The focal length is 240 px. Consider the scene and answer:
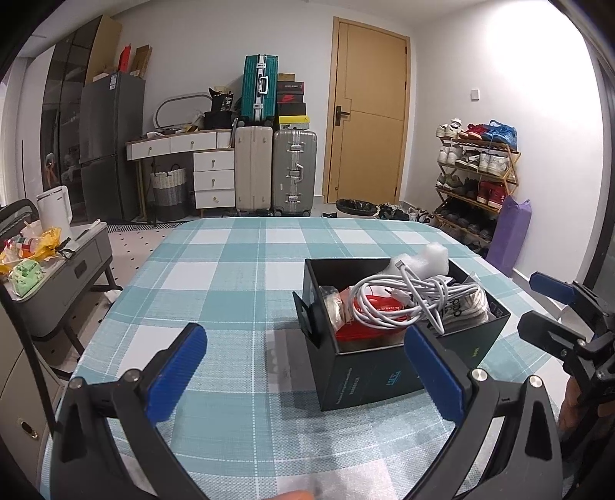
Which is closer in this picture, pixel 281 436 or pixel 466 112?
pixel 281 436

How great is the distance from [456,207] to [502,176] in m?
0.56

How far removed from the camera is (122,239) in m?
1.41

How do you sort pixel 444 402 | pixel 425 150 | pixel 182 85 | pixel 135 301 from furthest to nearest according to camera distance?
pixel 425 150, pixel 182 85, pixel 135 301, pixel 444 402

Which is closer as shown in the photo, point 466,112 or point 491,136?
point 491,136

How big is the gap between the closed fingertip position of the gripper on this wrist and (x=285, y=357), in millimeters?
95

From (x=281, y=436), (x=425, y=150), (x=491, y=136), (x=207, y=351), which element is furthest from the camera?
(x=425, y=150)

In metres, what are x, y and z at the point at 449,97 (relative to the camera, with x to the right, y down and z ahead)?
(1.308, -1.442, 1.499)

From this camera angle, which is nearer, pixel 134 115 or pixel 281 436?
pixel 281 436

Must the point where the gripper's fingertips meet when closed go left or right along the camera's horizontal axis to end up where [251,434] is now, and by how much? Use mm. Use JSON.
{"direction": "left", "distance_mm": 39}

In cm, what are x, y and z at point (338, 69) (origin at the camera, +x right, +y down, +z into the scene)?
(32.0, -186.3, 180.1)

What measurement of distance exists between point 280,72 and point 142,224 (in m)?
1.90

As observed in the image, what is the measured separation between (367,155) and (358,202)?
1177mm

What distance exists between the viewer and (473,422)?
1.56 inches

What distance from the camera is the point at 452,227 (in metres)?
1.65

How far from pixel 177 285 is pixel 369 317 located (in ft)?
0.83

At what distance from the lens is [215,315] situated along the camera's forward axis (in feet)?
0.80

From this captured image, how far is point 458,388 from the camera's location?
57 millimetres

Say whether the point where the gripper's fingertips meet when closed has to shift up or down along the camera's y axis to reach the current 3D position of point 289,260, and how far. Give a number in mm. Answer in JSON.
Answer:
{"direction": "up", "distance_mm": 28}

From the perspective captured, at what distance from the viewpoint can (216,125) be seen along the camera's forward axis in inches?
61.62

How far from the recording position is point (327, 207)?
2272 millimetres

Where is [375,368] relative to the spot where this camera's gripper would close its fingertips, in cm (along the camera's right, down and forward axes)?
(4.4, 3.7, 0.3)

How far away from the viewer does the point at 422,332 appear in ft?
0.31

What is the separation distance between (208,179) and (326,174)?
119.7 centimetres

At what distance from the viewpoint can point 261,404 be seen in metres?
0.15

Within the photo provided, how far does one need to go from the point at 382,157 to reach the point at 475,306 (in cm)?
252.7

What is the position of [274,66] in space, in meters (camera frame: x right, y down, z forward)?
(-0.253, -1.485, 1.406)
